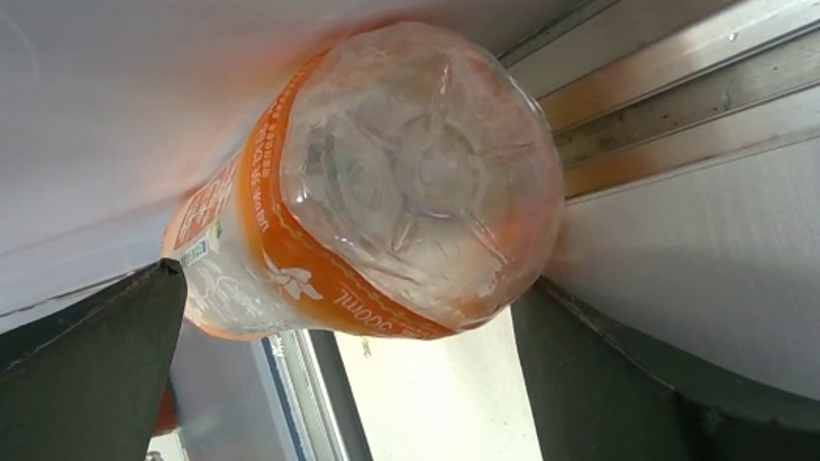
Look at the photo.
If I want to set a napkin beside the orange label seen at [327, 274] on the side facing the metal rail seen at [716, 64], which side of the orange label seen at [327, 274] is that in the image, right or left?
Right
If the metal rail seen at [716, 64] started tipping sideways toward the orange label seen at [327, 274], which side of the metal rail seen at [716, 64], left or right as the camera sees it, would need a brace?
Left
With a gradient filter shading the upper part of the frame, which of the metal rail seen at [716, 64] or the orange label seen at [327, 274] receives heavier shading?
The metal rail
